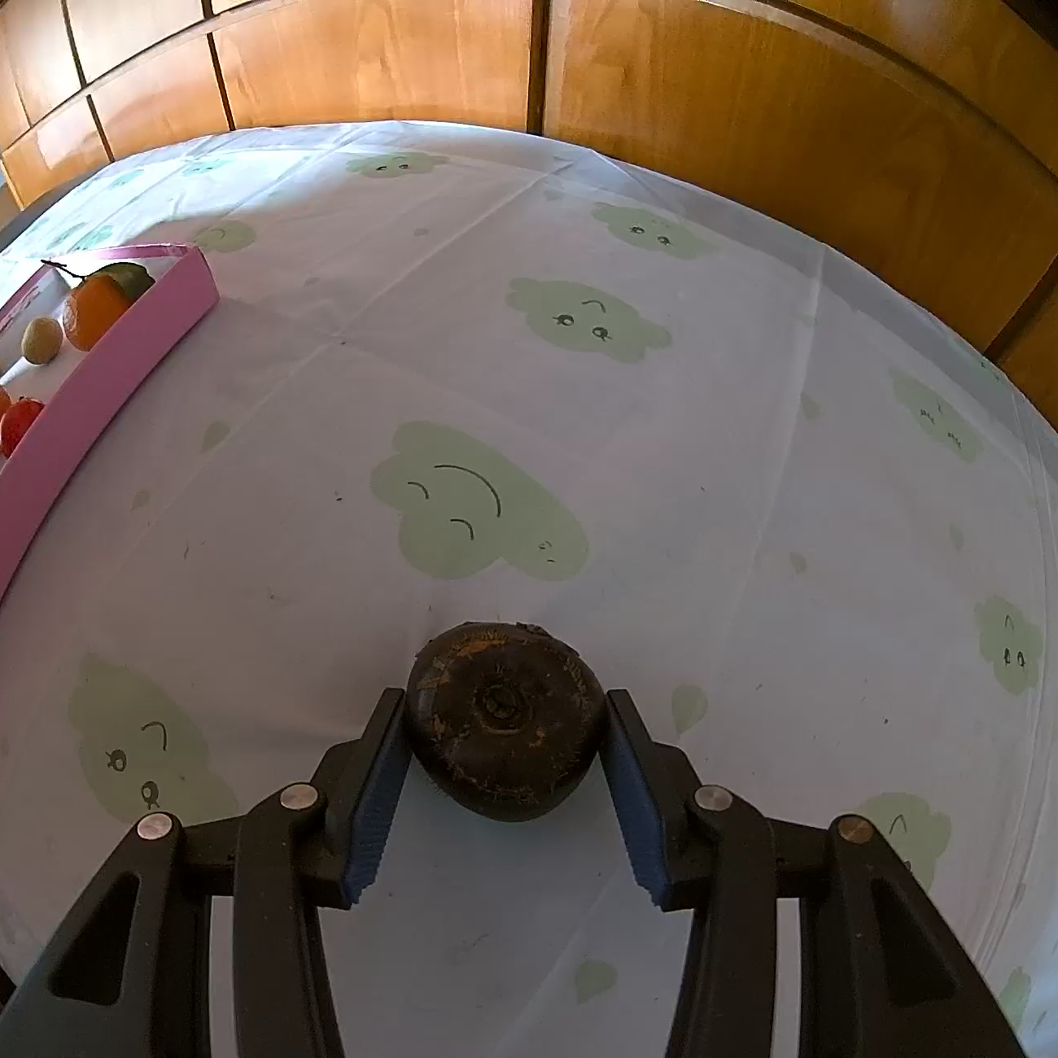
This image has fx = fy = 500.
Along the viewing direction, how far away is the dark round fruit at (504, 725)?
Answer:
102 mm
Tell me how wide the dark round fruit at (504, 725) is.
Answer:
45 mm
